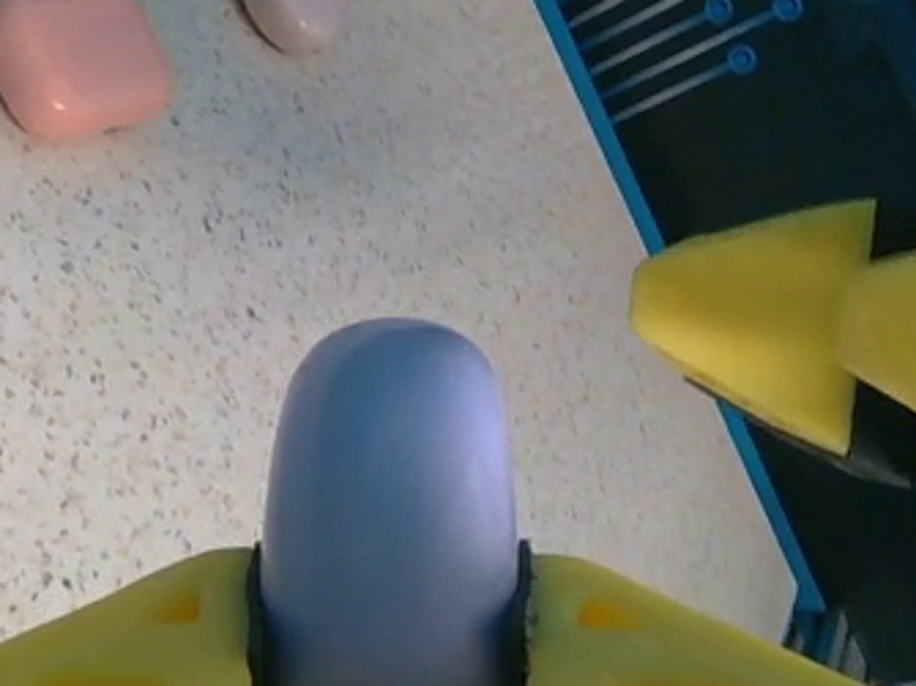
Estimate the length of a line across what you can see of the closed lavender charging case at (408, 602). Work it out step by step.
Real span ≈ 2.0 cm
Edges: (257, 598), (522, 606)
Apparent span = √((522 - 257)² + (606 - 598)²) = 265 px
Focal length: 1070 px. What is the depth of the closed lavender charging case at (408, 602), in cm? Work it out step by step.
Depth = focal length × real span / apparent span = 1070 × 2.0 / 265 = 8.1 cm
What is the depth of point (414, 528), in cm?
7.7
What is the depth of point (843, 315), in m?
0.157
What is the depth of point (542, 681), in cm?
7.3
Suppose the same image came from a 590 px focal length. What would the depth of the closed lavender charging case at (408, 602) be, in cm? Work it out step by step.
Depth = focal length × real span / apparent span = 590 × 2.0 / 265 = 4.5 cm
